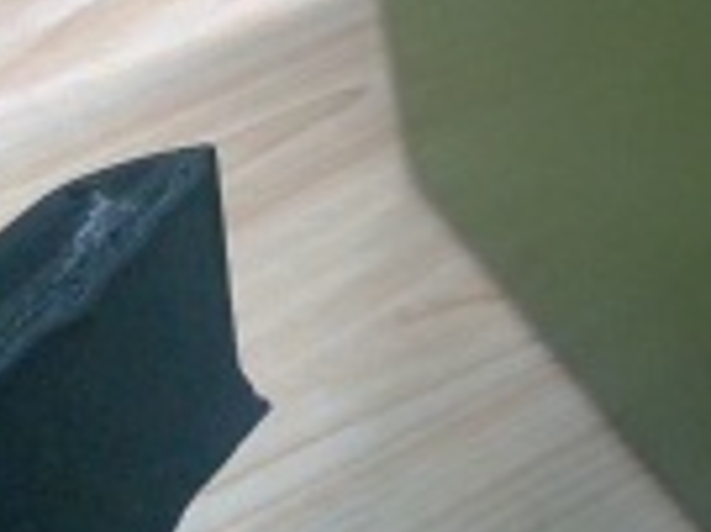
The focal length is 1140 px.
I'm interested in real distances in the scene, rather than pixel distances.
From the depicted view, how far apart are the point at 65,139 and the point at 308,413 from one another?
8.9cm

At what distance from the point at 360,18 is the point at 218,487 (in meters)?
0.118

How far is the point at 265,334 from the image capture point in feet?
0.698

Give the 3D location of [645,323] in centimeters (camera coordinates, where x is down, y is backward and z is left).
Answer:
(0.8, -15.5, -4.0)

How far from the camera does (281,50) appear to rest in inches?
10.30

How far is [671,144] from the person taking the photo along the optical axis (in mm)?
125

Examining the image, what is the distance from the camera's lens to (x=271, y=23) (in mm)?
267

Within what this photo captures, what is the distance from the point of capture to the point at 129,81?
26.1cm

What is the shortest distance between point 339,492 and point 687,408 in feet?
0.202

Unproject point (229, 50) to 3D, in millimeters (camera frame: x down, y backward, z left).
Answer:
(-49, -264, 27)

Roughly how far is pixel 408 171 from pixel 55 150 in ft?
0.240

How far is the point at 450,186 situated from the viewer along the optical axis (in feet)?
0.677

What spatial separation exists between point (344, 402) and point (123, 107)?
9.2cm

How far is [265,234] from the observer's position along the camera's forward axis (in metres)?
0.228

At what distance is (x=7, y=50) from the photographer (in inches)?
10.78

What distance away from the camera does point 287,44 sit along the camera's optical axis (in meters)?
0.262

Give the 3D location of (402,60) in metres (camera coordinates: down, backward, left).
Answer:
(-0.036, -0.199, -0.009)

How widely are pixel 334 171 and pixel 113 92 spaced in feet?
0.183
